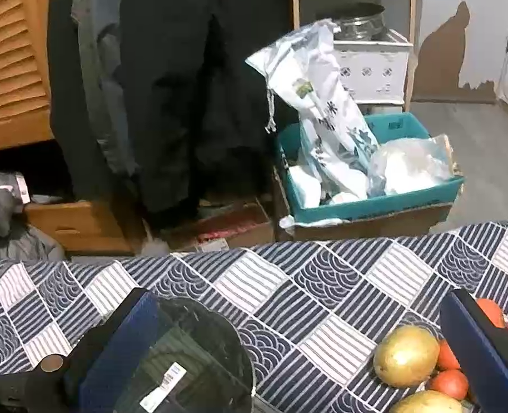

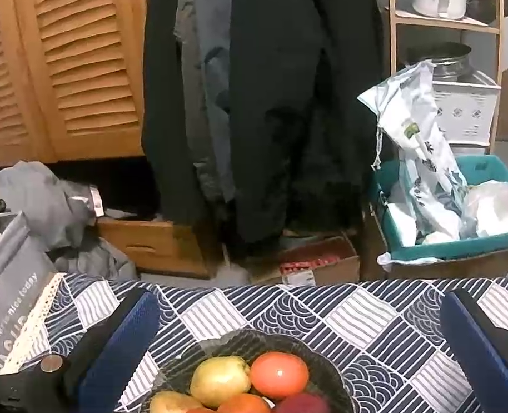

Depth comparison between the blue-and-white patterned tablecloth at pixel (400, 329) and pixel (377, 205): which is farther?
pixel (377, 205)
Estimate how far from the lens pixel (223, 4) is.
19.5 inches
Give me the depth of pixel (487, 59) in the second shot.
33.9 inches
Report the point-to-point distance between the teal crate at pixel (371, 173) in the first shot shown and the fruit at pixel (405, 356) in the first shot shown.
16.2 inches
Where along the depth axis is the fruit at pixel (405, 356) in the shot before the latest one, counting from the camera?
11.9 inches
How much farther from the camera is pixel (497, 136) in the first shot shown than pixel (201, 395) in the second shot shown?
38.4 inches
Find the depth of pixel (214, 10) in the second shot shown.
19.7 inches
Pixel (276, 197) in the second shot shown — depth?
25.4 inches
